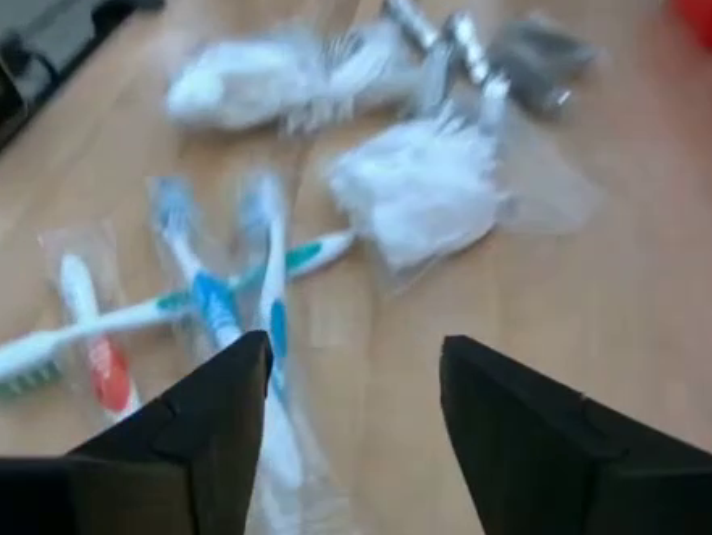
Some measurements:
Q1. is the wrapped sticks located at <217, 299> further away than 29 cm from cam
Write 1 for yes and 0 for no.
A1. 0

Q2. Point <451, 267> and point <510, 10>: how much farther off is the second one? No need to be exact.
A2. approximately 16 cm

Q3. Give me the range from the camera to point <504, 220>. No need to be exact.
A3. approximately 25 cm

Q4. Say the depth of point <189, 47>. No need to be exact.
A4. approximately 37 cm

Q5. the depth at point <233, 214>? No need to be exact.
A5. approximately 25 cm

Q6. Point <570, 366> or point <209, 513>: which one is farther away from the camera?
A6. point <570, 366>

